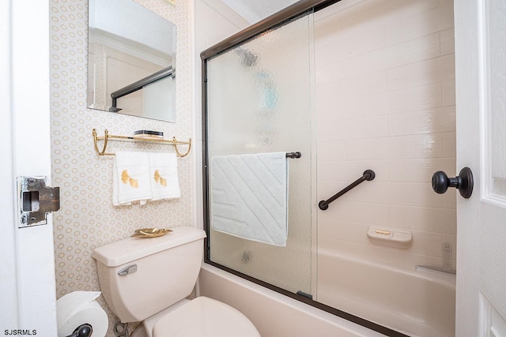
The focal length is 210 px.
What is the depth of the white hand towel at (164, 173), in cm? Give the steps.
Opposite edges: (163, 152), (166, 199)
True size ≈ 26.6 cm
Apparent size = √((166 - 163)² + (199 - 152)²) = 47 px
Depth = focal length · true size / apparent size = 210 · 26.6 / 47 = 118.9 cm
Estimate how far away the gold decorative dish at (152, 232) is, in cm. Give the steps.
Opposite edges: (133, 233), (171, 232)
True size ≈ 20.0 cm
Apparent size = √((171 - 133)² + (233 - 232)²) = 38 px
Depth = focal length · true size / apparent size = 210 · 20.0 / 38 = 110.5 cm
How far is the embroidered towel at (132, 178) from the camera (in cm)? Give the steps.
Opposite edges: (130, 151), (130, 204)
True size ≈ 26.7 cm
Apparent size = 204 - 151 = 53 px
Depth = focal length · true size / apparent size = 210 · 26.7 / 53 = 105.8 cm
